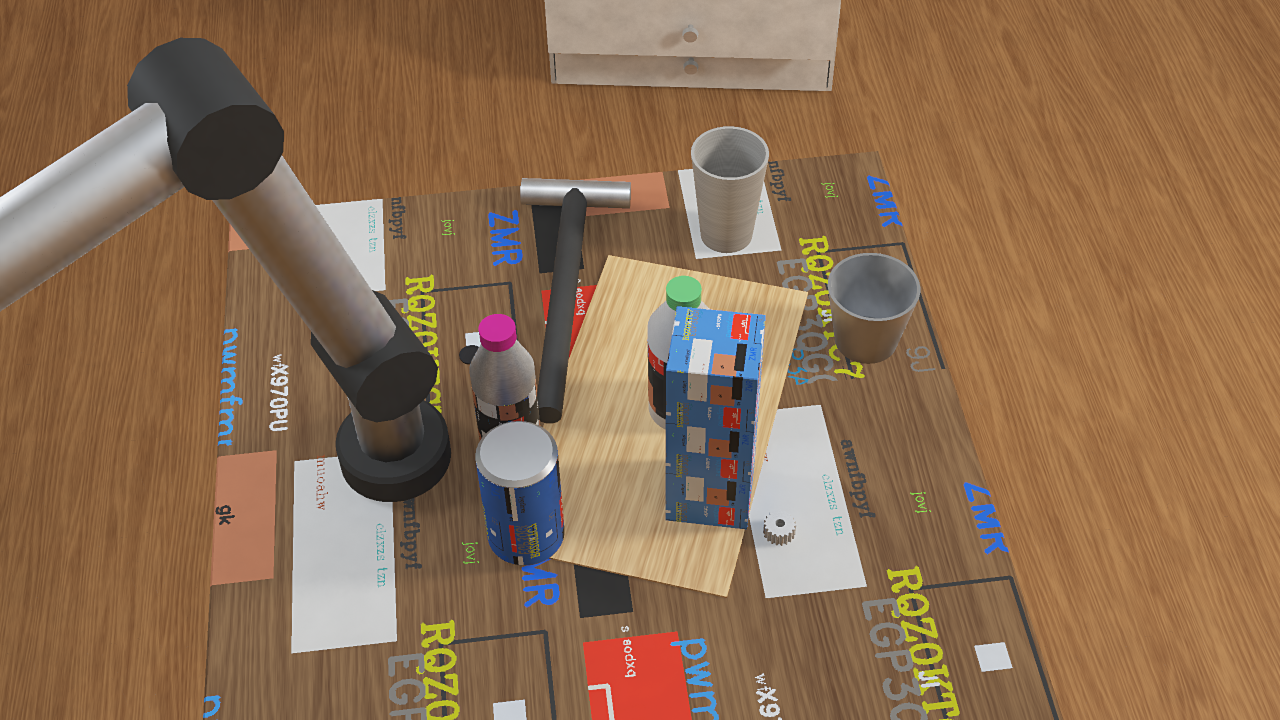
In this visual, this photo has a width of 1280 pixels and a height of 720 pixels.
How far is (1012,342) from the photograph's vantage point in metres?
2.577

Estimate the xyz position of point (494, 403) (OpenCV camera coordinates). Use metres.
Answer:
(-0.121, 0.036, 1.328)

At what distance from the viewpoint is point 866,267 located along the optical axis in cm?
148.2

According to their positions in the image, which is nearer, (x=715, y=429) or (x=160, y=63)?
(x=160, y=63)

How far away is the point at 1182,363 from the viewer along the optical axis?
254.5 cm

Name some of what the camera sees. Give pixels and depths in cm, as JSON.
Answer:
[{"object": "hammer", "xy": [566, 273], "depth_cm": 152.7}, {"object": "bottle", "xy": [502, 377], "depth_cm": 131.0}]

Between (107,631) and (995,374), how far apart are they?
1396mm

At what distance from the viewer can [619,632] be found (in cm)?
130.7

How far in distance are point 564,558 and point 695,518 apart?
117mm

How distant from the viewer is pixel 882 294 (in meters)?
1.498

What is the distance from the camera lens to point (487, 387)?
4.318 ft

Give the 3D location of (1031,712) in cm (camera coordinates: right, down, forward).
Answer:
(30.9, 27.8, 125.7)

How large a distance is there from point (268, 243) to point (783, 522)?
502mm

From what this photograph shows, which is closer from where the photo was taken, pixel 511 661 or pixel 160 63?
pixel 160 63

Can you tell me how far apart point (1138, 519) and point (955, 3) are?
1227 mm

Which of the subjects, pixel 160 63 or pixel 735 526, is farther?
pixel 735 526

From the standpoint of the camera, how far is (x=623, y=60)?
2.932 metres

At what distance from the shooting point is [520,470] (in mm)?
1260
